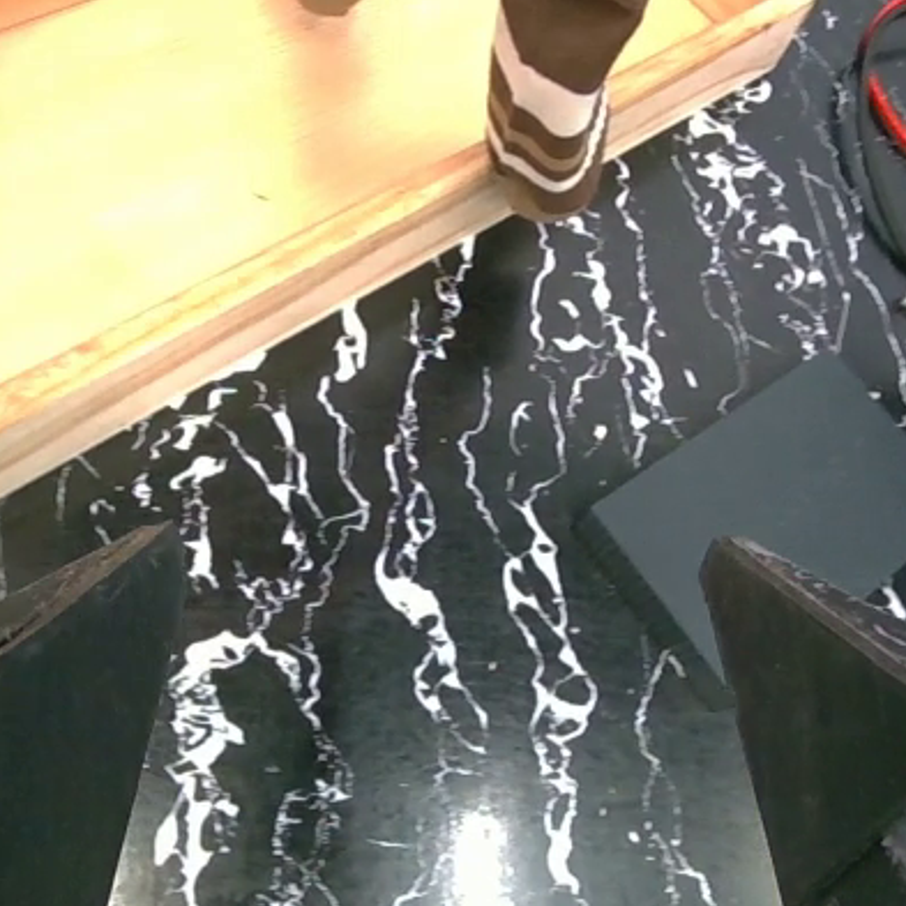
What is the projected distance from the fingertips to the wooden tray at pixel <51, 155> along the approach direction? Answer: 29.4 centimeters
is the wooden tray at pixel <51, 155> on the gripper's right side
(yes/no) Answer: No
